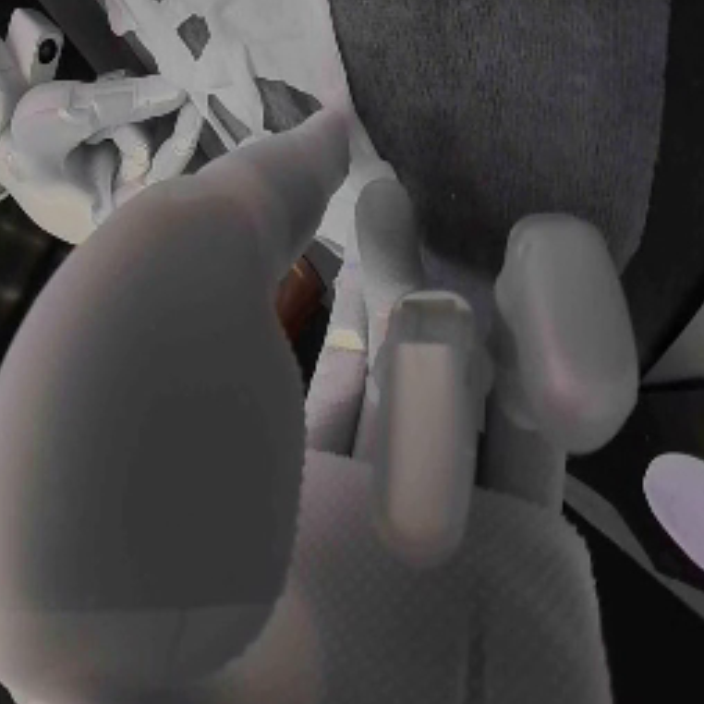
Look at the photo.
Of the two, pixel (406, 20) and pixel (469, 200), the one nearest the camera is pixel (406, 20).
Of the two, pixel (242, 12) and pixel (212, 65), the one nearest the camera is pixel (242, 12).
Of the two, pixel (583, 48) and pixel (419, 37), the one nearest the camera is pixel (583, 48).
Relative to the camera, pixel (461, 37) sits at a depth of 6.9 cm.
